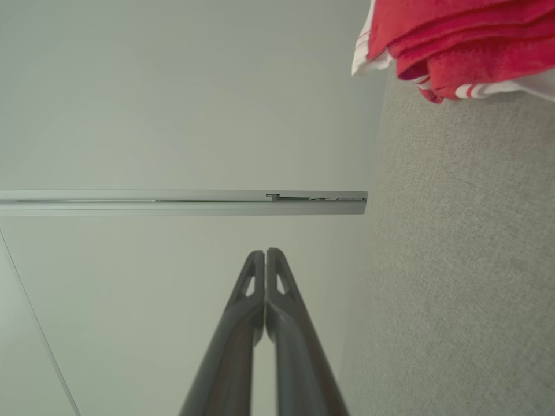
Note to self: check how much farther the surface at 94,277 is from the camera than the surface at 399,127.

44.1 centimetres

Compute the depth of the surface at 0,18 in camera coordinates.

57.4 centimetres

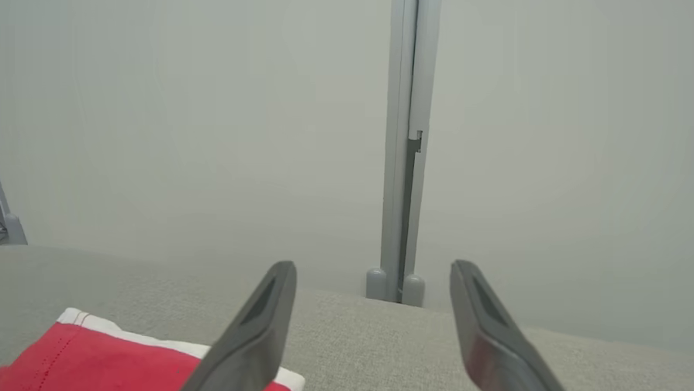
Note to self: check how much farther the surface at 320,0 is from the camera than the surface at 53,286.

21.8 centimetres

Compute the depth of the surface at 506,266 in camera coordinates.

64.5 centimetres

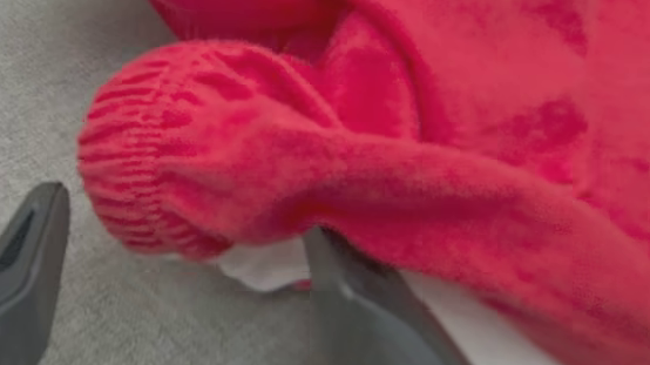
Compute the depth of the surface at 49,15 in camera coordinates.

19.1 centimetres

